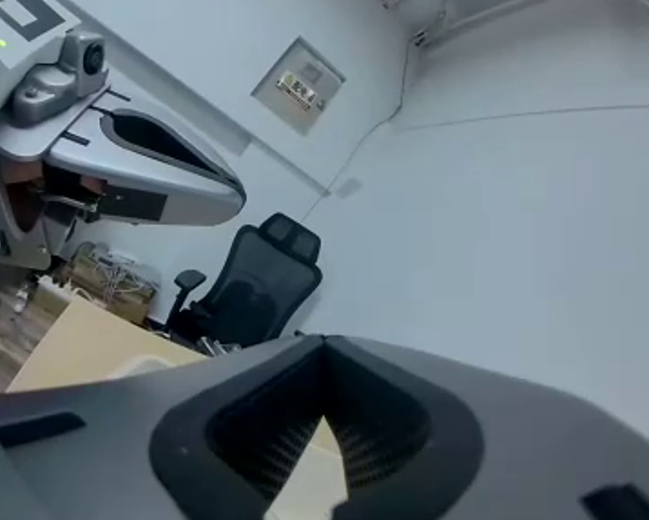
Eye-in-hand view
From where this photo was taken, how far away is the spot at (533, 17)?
The spot at (533, 17) sits about 1006mm away.
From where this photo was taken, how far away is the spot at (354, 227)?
The spot at (354, 227) sits about 1707mm away.
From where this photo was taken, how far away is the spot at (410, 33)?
The spot at (410, 33) sits about 1729mm away.
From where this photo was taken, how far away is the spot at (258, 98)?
The spot at (258, 98) sits about 1518mm away.
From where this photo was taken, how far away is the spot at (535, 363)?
The spot at (535, 363) sits about 684mm away.
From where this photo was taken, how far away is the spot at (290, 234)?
The spot at (290, 234) sits about 1481mm away.
